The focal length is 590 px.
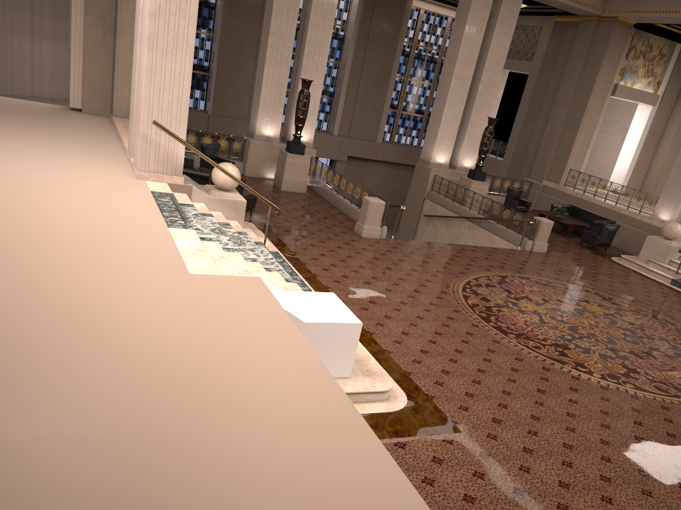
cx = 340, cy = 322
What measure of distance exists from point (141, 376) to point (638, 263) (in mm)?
14716

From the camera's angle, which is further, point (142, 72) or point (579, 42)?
point (579, 42)

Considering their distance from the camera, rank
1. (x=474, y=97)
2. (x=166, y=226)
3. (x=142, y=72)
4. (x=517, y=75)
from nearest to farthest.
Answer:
(x=166, y=226) < (x=142, y=72) < (x=474, y=97) < (x=517, y=75)

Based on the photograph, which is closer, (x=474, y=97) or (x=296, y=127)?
(x=296, y=127)

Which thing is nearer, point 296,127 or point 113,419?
point 113,419

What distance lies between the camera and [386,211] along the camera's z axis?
12744 mm

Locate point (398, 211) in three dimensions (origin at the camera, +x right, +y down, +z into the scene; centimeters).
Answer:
(127, -242, 1282)

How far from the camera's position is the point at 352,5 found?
22617 millimetres

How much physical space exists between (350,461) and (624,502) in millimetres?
3368

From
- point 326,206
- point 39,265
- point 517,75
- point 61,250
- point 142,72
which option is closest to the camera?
point 39,265

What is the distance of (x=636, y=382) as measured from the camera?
330 inches

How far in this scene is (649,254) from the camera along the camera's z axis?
15606 mm

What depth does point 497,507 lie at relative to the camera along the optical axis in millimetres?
5138

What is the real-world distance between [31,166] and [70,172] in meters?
0.54

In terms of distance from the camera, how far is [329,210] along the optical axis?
14.4 m

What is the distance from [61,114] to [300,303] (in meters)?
10.4

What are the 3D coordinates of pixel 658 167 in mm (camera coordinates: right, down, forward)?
(11950, -5810, 22002)

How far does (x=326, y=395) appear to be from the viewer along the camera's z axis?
4386 millimetres

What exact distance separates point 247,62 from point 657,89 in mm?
14799

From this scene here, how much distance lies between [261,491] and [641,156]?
914 inches

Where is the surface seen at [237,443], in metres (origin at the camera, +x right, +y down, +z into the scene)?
(-0.64, 0.75, 3.64)

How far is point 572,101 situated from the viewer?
19.7 meters

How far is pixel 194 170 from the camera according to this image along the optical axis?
12236mm
